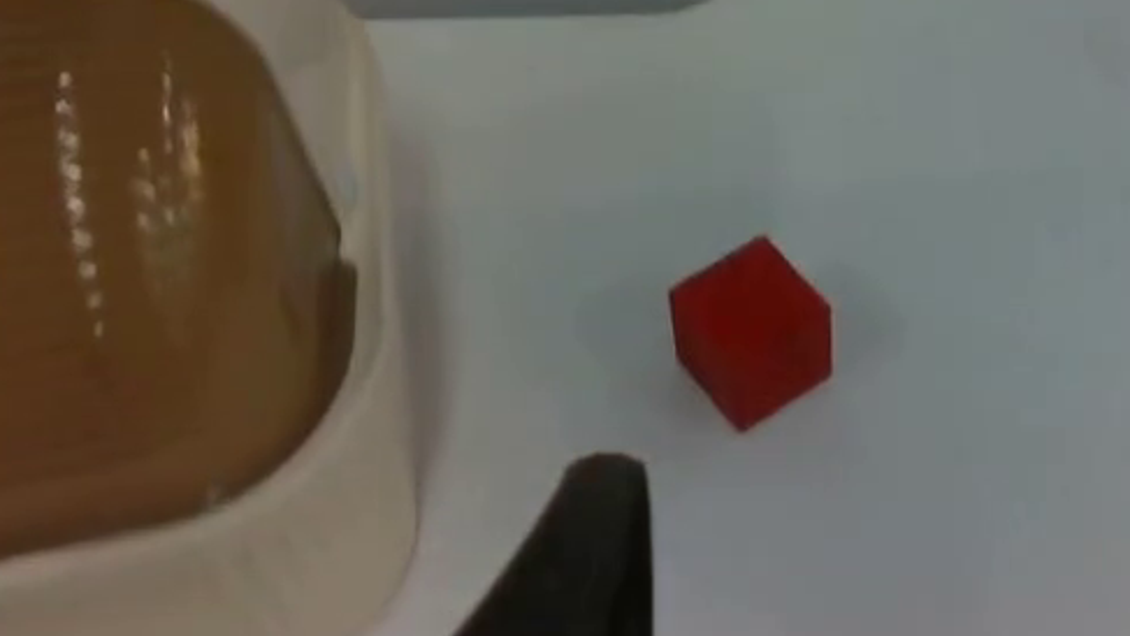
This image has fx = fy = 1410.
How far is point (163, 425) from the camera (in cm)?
44.0
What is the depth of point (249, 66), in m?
0.45
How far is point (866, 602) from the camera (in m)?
0.54
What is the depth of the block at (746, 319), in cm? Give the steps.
True size ≈ 6.6 cm
Edge pixels: (712, 266), (795, 397)
Size in pixels = √((795 - 712)² + (397 - 266)²) = 155 px
Distance from the camera = focal length · true size / size in pixels = 1410 · 6.6 / 155 = 60.0 cm
